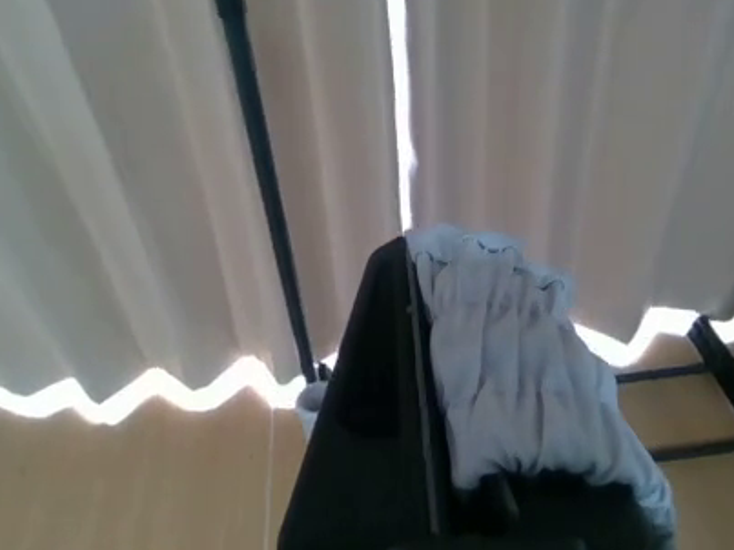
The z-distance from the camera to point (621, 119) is 32.8 inches.
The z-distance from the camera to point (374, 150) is 32.8 inches.
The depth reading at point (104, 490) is 41.1 inches.
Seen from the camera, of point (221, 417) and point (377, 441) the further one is point (221, 417).
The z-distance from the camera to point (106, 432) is 44.5 inches.
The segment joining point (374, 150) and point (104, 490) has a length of 29.5 inches.
